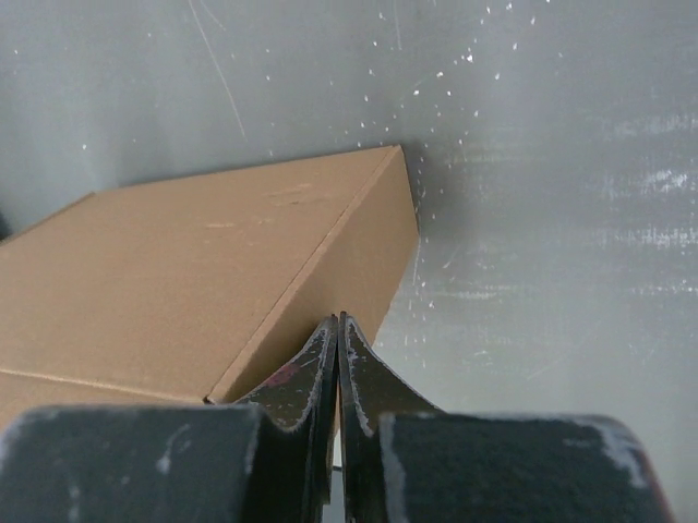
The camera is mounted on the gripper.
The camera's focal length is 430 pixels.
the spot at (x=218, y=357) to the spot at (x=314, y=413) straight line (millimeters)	57
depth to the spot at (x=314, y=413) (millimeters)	71
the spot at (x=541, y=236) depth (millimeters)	237
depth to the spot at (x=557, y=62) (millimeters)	212
